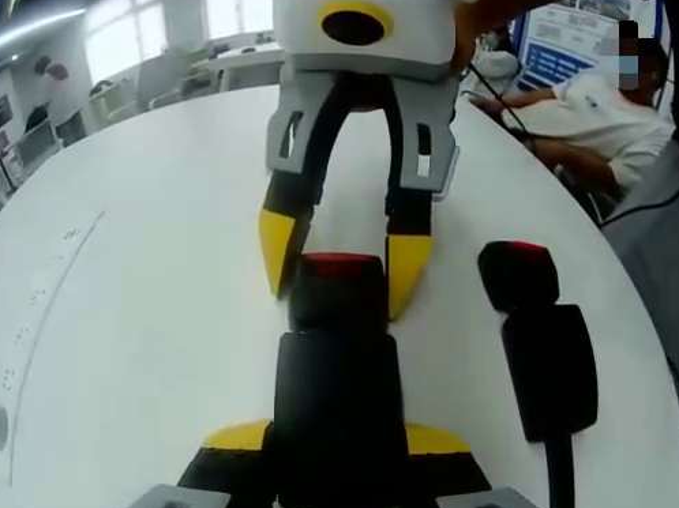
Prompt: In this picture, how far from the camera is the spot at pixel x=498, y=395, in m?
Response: 0.125 m

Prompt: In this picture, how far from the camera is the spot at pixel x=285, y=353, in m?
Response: 0.111 m

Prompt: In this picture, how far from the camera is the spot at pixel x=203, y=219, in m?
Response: 0.221 m

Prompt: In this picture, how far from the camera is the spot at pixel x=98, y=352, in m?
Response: 0.133 m

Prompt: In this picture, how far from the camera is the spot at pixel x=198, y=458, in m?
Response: 0.066 m

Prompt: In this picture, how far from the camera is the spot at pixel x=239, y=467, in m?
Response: 0.064 m

